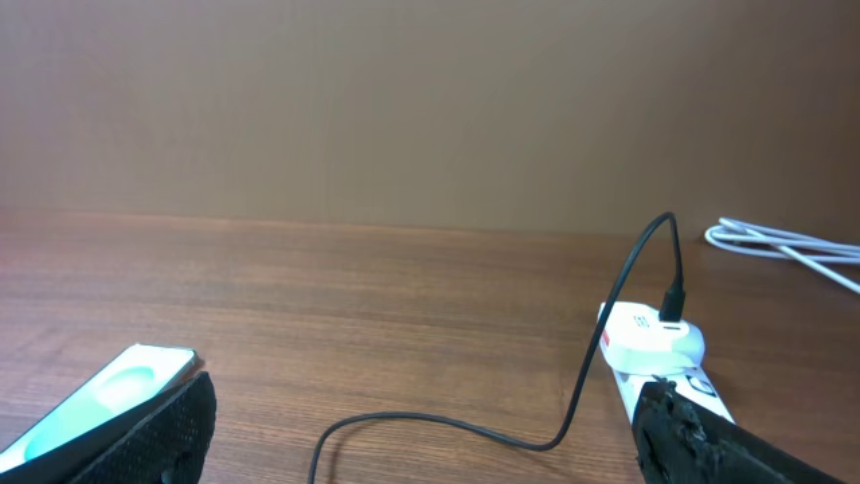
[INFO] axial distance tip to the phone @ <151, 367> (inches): 8.3
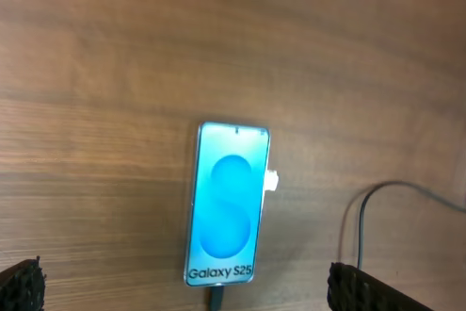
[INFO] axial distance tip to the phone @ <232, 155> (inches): 6.9
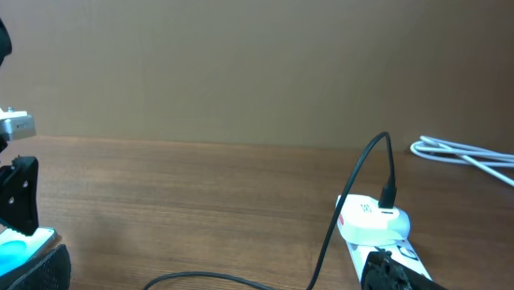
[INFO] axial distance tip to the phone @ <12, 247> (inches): 7.9
